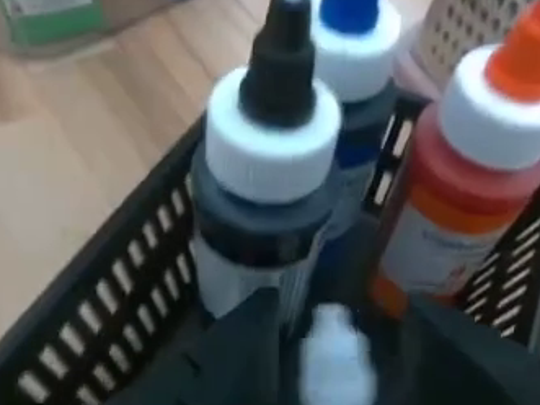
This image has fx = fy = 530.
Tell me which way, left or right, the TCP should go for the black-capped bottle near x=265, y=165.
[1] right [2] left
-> [2] left
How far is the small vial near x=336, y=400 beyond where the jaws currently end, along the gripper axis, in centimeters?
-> 1.7 cm.
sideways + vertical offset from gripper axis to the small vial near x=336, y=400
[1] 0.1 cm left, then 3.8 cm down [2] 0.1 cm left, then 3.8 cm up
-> [1] 0.1 cm left, then 3.8 cm down
